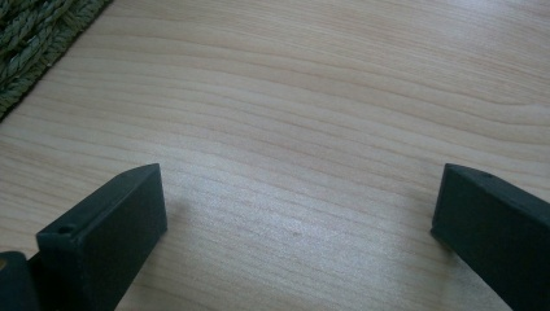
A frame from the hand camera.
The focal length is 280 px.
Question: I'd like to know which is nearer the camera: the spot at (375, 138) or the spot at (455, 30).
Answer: spot at (375, 138)

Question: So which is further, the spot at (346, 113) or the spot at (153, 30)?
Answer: spot at (153, 30)

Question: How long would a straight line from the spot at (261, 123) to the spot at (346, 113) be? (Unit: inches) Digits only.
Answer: 1.4

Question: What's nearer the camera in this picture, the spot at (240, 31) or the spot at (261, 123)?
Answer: spot at (261, 123)

